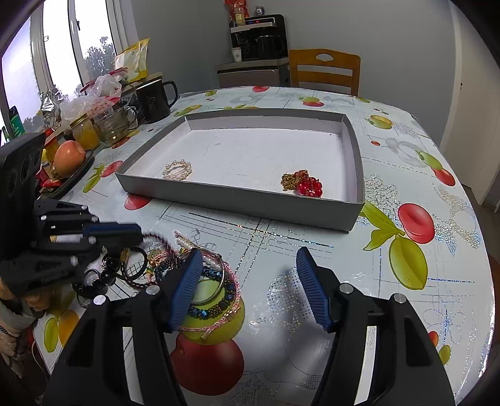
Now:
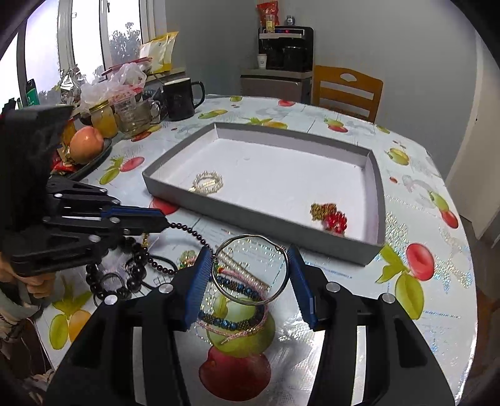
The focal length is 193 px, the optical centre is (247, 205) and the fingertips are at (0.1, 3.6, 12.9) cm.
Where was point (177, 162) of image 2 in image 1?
[150, 158]
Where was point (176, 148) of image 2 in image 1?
[147, 144]
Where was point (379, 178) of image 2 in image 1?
[354, 139]
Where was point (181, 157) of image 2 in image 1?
[154, 153]
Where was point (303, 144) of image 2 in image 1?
[274, 120]
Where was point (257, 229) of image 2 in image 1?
[226, 207]
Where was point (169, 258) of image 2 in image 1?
[140, 247]
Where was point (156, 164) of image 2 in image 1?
[128, 161]
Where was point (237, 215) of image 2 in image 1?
[206, 196]
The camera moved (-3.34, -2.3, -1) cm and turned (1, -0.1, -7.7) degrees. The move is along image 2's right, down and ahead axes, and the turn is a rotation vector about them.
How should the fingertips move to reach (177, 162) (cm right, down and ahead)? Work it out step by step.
In image 1: (150, 158)
Lens distortion: too large to triangulate
Estimated depth ~ 29.3 cm
Right of the camera ~ -11.4 cm
Down from the camera ~ -6.9 cm
From the fingertips = (right, down, depth) - fingertips = (-11.4, -6.9, 29.3) - (0.1, 3.6, 12.9) = (-11.5, -10.5, 16.4) cm
Between the fingers? no
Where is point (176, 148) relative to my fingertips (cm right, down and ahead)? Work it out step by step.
In image 1: (147, 144)
Lens distortion: too large to triangulate
Estimated depth ~ 28.8 cm
Right of the camera ~ -11.5 cm
Down from the camera ~ -9.2 cm
From the fingertips = (right, down, depth) - fingertips = (-11.5, -9.2, 28.8) - (0.1, 3.6, 12.9) = (-11.6, -12.8, 15.9) cm
Between the fingers? no
